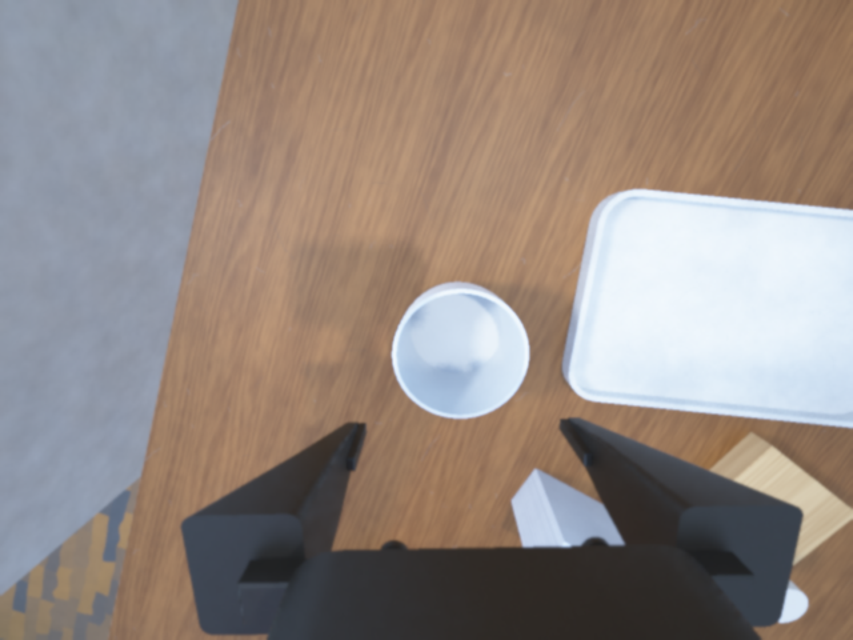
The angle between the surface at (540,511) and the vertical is 0 degrees.
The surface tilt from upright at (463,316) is 90 degrees.
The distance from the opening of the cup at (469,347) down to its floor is 0.050 m.
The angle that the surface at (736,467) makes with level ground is 89 degrees.
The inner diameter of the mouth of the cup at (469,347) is 0.067 m.
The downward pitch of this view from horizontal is 76 degrees.
